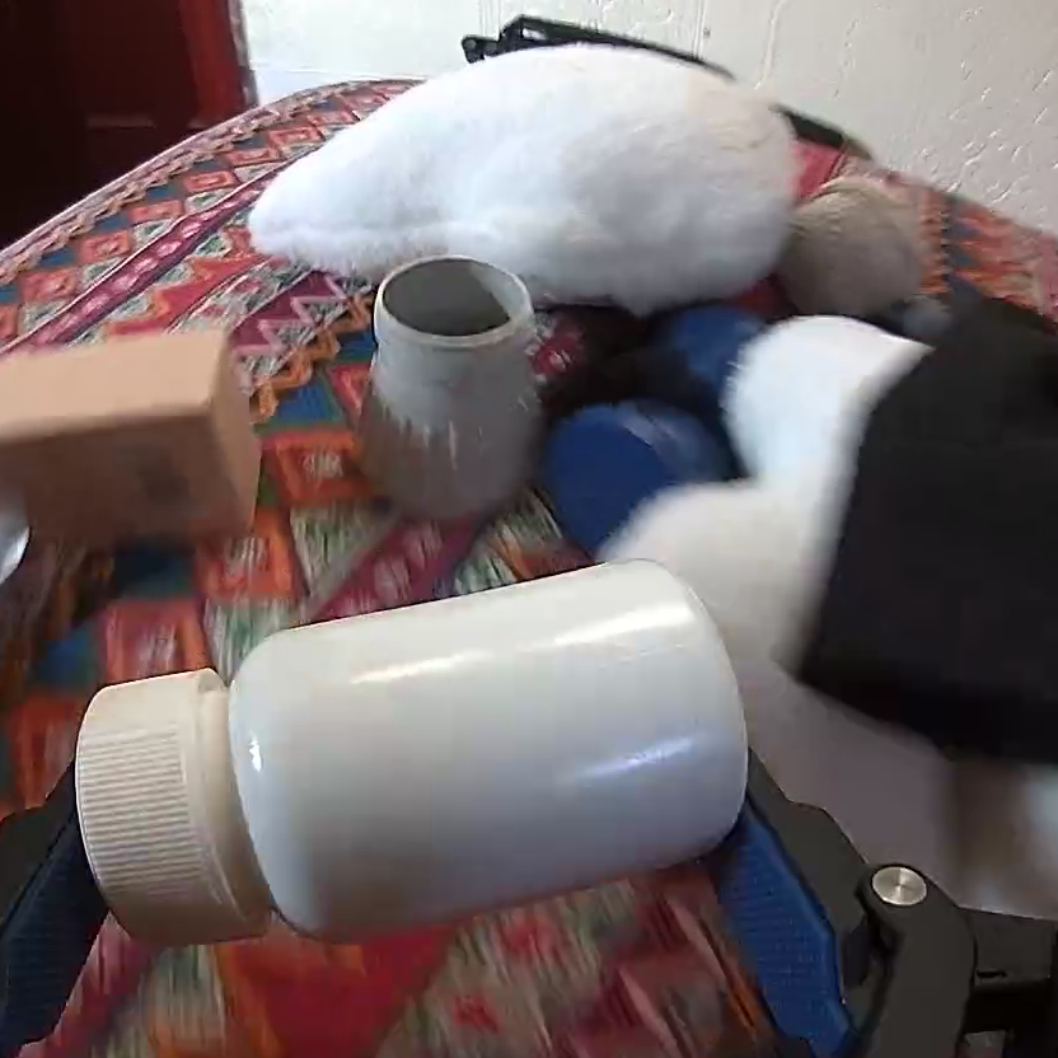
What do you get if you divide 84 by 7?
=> Dividing 84 by 7 gives 12.
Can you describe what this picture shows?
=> A gripper holds an object above a cluttered surface covered with a colourful cloth, with various other items spread out behind it.
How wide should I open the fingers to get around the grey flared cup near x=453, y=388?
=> For the grey flared cup near x=453, y=388, the width is 5.2 centimetres.
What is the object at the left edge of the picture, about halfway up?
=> A light brown box
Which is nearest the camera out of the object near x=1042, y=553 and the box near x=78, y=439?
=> For the object near x=1042, y=553 versus the box near x=78, y=439, closer to the camera is the object near x=1042, y=553.
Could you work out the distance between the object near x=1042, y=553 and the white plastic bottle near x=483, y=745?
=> Between the object near x=1042, y=553 and the white plastic bottle near x=483, y=745, the distance is 9.5 centimetres.
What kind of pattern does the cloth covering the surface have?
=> It has a multicoloured geometric pattern with diamonds and zigzags.
